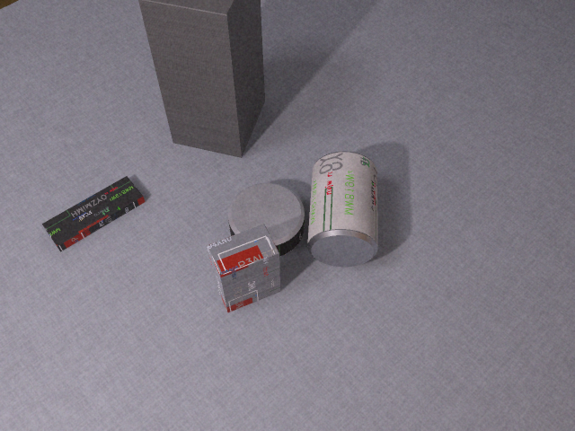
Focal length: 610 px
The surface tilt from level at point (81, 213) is 0 degrees.
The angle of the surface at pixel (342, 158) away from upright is 83 degrees.
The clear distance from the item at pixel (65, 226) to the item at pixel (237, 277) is 14.1 centimeters.
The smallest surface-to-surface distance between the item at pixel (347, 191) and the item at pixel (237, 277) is 4.1 centimeters.
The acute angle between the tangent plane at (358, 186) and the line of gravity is 68 degrees.
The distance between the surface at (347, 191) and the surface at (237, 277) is 14.8 centimeters.
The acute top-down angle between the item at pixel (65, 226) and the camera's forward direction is 52 degrees.
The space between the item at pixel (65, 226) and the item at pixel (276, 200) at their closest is 10.7 centimeters.
